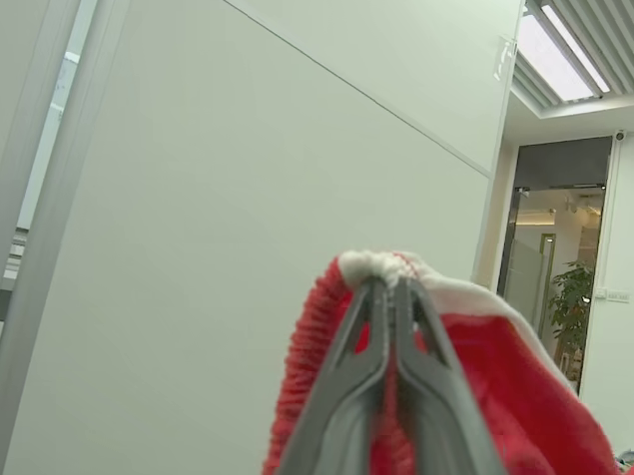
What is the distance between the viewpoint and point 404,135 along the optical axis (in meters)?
1.123

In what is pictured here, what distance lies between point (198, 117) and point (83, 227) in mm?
241

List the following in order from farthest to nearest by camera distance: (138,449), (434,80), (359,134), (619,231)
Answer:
(619,231) → (434,80) → (359,134) → (138,449)

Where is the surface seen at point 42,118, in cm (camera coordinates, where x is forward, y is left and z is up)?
(66.0, 34.3, 15.0)

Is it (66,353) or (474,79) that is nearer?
(66,353)

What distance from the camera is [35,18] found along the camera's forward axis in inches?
25.69

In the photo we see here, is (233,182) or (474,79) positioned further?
(474,79)

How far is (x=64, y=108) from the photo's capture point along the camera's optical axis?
26.74 inches

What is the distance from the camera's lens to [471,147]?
129.8 centimetres

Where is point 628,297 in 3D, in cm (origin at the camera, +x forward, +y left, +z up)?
(293.9, -204.4, -39.0)

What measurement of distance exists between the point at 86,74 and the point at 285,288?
0.453 m

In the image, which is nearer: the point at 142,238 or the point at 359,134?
the point at 142,238

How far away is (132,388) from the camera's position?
73.2cm

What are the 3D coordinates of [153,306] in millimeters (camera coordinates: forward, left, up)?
(751, 240, -104)

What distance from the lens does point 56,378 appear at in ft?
2.189

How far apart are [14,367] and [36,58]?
0.389 metres

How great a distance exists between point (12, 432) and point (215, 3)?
0.682m

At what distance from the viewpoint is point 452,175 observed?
49.45 inches

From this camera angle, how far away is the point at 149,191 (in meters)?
0.748

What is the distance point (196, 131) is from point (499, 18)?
1.033 metres

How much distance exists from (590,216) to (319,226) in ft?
10.473

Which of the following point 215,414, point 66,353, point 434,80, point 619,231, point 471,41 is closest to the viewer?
point 66,353

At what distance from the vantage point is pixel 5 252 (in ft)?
2.084
